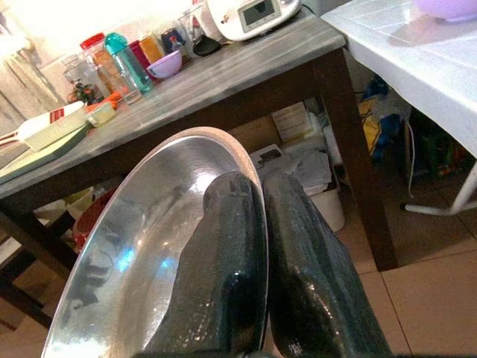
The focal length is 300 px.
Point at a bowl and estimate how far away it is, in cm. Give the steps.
Pixel: (166, 66)
Opposite edges: (151, 74), (181, 59)
Span in the image = sqrt((181 - 151)**2 + (74 - 59)**2) = 34 px
True span ~ 11.8 cm
Distance from the camera = focal length * true span / span in the image = 300 * 11.8 / 34 = 104.1 cm
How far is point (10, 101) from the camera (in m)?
1.323
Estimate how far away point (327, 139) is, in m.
1.100
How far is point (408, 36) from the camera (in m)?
0.385
